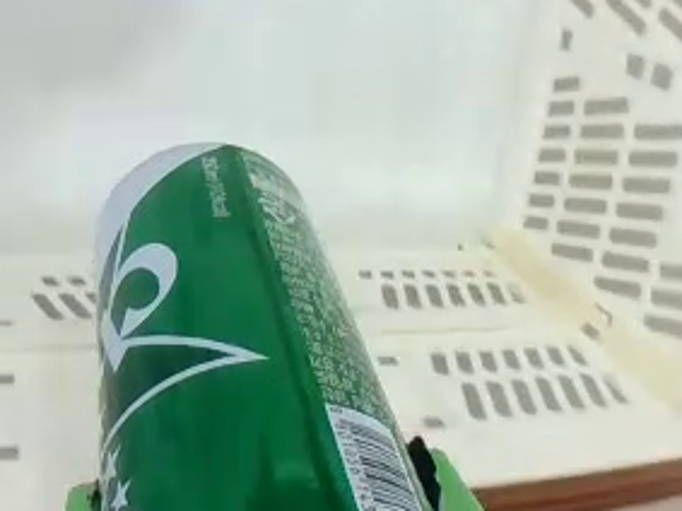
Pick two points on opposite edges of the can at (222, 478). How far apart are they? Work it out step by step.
Physical span ≈ 5.1 cm
Edge pixels: (100, 507), (401, 437)
Apparent span = √((401 − 100)² + (507 − 437)²) = 309 px
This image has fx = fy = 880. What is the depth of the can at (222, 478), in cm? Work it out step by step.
Distance = focal length × physical span / apparent span = 880 × 5.1 / 309 = 14.5 cm
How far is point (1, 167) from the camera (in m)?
0.38
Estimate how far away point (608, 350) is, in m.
0.36
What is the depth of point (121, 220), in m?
0.20
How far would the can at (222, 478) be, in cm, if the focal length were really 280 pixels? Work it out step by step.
Distance = focal length × physical span / apparent span = 280 × 5.1 / 309 = 4.6 cm
